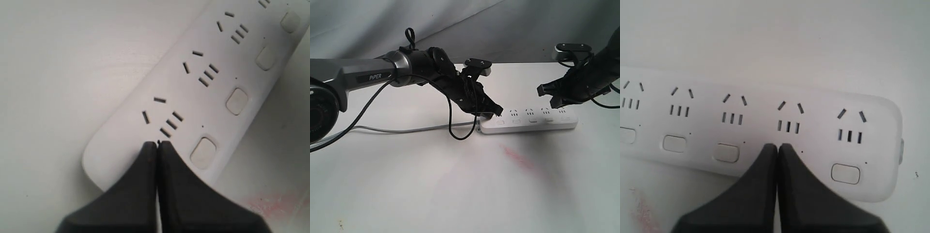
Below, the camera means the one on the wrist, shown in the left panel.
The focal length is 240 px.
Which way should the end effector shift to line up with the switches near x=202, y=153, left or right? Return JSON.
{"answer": "right"}
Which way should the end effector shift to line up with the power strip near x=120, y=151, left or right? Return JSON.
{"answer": "left"}
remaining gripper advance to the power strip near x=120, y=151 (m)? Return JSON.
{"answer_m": 0.012}
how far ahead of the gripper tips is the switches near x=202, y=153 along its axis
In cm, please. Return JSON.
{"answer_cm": 2.4}
